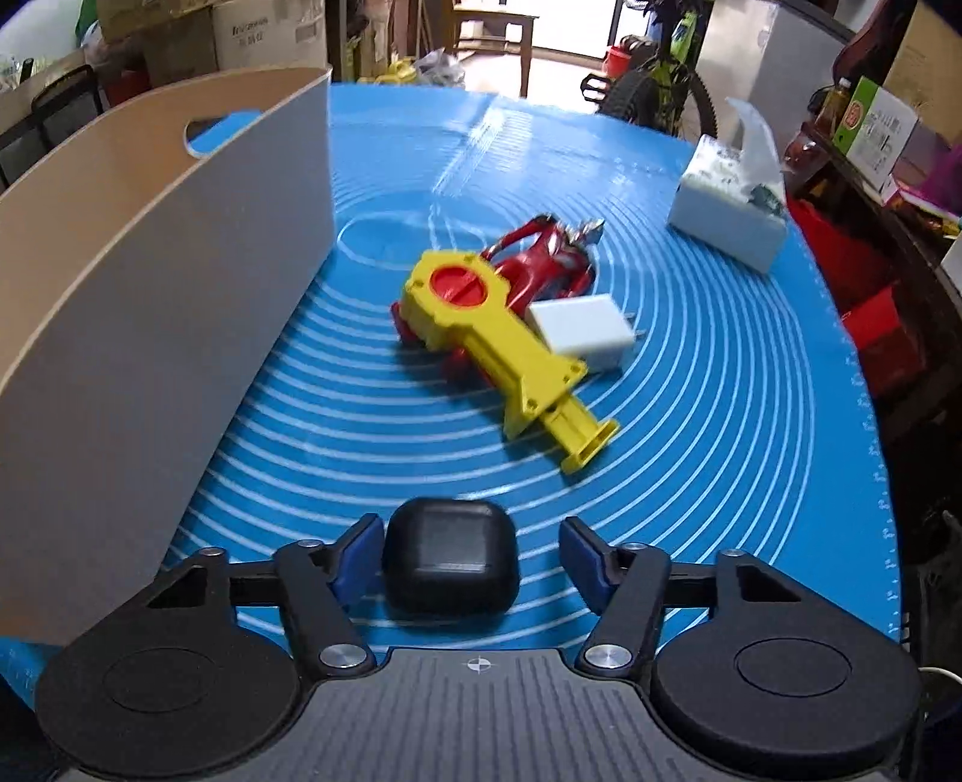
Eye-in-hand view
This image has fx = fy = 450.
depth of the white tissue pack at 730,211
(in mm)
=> 261
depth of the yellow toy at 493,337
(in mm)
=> 183
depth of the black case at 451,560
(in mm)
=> 142
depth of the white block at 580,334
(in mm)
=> 200
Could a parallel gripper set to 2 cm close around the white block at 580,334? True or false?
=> False.
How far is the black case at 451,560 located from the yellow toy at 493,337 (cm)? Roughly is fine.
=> 9
